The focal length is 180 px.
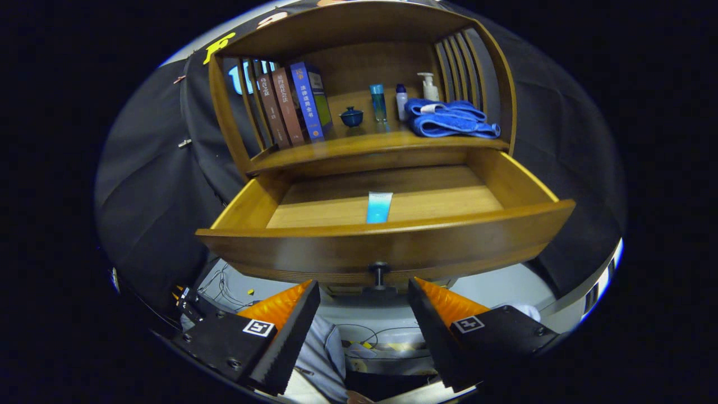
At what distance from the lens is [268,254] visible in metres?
0.18

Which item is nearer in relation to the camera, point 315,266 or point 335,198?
point 315,266

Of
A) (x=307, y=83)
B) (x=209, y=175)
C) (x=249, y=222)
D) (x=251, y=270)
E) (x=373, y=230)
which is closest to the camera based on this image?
(x=373, y=230)

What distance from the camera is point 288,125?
408mm

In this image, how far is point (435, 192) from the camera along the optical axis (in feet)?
1.15

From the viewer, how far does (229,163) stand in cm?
94.3

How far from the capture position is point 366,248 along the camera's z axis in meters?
0.15

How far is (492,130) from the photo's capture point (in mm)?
257

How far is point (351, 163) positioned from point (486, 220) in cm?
37.6

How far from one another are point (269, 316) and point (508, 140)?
421 millimetres

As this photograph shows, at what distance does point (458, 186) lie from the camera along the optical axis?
1.155 ft

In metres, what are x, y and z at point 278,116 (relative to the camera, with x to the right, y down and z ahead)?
(-0.216, -0.271, 0.377)

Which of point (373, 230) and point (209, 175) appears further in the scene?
point (209, 175)

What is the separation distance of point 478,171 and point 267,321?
46.6 cm

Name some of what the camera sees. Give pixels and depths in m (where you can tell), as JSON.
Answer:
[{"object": "drawer", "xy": [387, 247], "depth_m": 0.149}, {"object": "folded blue towel", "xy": [451, 118], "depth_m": 0.272}, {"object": "wooden cabinet", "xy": [359, 33]}, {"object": "small dark blue lidded cup", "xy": [351, 116], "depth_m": 0.435}, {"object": "bench", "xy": [370, 145], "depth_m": 0.315}, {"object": "blue tube", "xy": [378, 206]}]

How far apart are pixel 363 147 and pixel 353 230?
0.22 metres

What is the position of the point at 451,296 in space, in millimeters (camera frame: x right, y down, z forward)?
(60, 68, 102)

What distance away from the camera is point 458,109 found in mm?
279
